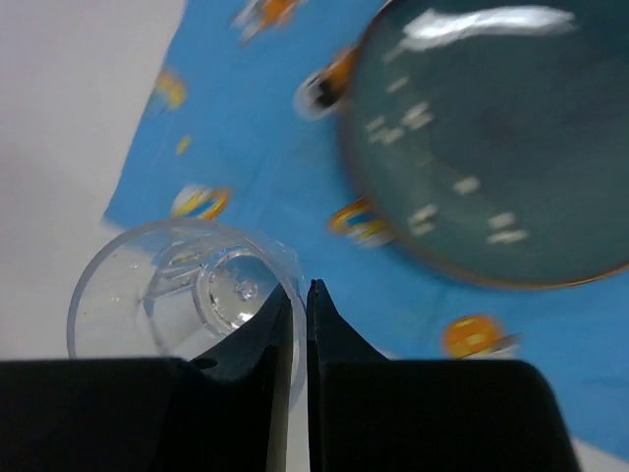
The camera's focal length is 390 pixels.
The camera's distance to pixel <231, 292> comes out to 8.8 inches.
In this image, the depth of pixel <181, 66> is roughly 12.6 inches.
The distance from the camera to pixel <476, 216> is 9.6 inches.
The depth of pixel <595, 154> is 9.0 inches.
The depth of pixel <57, 397> is 1.3 inches.
